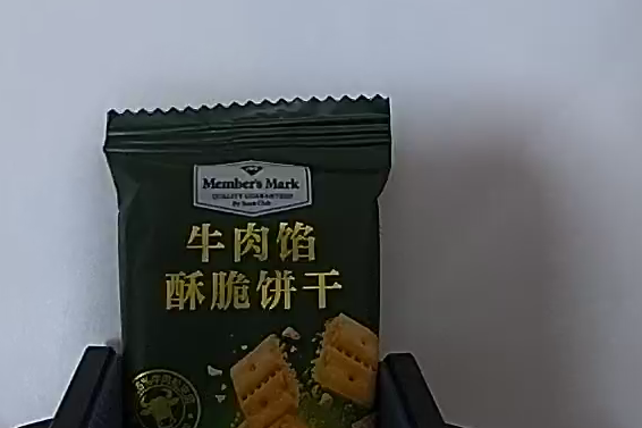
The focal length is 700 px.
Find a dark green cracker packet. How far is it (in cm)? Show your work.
Location: (248, 209)
Endpoints: (125, 365), (377, 360)
Apparent size = √((377 - 125)² + (365 - 360)²) = 252 px
Physical size ≈ 4.2 cm
Distance = focal length × physical size / apparent size = 700 × 4.2 / 252 = 11.7 cm
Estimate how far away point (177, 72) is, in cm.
13.2
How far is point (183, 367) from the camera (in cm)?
11.2
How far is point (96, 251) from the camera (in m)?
0.125
